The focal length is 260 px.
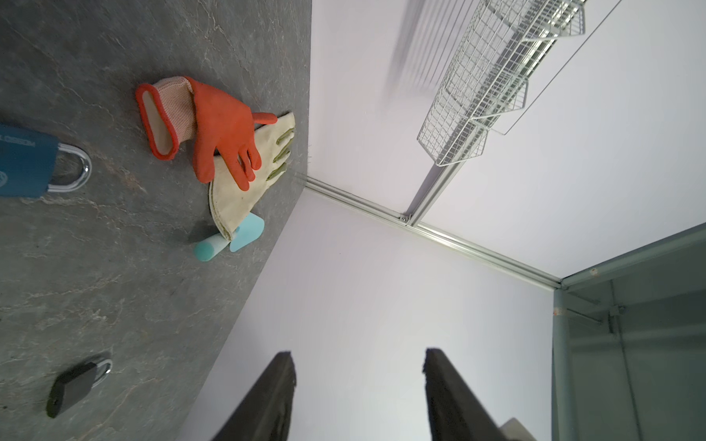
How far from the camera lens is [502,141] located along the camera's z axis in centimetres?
57.8

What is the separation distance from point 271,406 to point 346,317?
0.738m

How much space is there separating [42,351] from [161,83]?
0.221 meters

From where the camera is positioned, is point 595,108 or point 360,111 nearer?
point 595,108

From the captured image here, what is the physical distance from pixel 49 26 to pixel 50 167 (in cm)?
7.4

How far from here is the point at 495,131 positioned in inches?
21.68

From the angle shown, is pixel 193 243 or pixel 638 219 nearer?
pixel 193 243

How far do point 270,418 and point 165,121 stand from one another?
9.36 inches

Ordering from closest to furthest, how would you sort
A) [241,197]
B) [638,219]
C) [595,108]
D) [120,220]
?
[120,220]
[241,197]
[595,108]
[638,219]

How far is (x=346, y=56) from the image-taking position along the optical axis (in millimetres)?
547

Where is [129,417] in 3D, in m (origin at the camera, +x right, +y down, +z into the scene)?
(-0.302, 0.248, 0.364)

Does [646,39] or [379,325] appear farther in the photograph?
[379,325]

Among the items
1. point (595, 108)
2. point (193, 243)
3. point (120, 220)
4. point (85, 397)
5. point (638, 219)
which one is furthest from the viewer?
point (638, 219)

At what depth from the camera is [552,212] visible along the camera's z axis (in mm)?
701

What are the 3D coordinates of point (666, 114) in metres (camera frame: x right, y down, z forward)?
(0.536, -0.169, 0.445)

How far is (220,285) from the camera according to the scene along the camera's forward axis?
1.639 feet

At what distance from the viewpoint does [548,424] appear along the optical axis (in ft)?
2.482

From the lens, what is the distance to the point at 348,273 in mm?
833

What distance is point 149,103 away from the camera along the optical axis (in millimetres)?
212

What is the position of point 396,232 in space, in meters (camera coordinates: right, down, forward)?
(0.154, 0.040, 0.935)

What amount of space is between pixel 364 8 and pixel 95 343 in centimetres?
58.1

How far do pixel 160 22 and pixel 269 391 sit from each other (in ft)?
0.876

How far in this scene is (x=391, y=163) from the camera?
2.505ft
